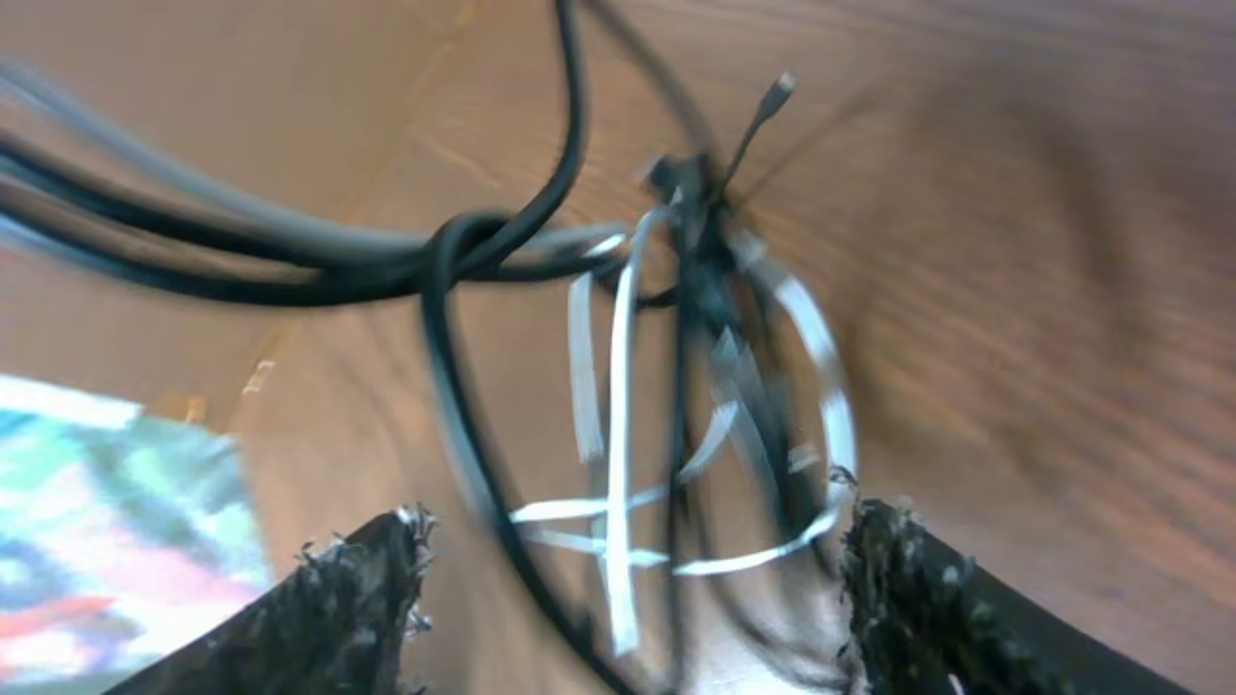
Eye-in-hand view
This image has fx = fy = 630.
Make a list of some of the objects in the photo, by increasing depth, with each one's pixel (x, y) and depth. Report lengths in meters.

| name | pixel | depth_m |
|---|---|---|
| white cable | [825, 522] | 0.297 |
| white cable | [808, 319] | 0.338 |
| white cable | [723, 417] | 0.351 |
| black cable | [785, 85] | 0.404 |
| white cable | [589, 443] | 0.408 |
| black cable | [673, 91] | 0.473 |

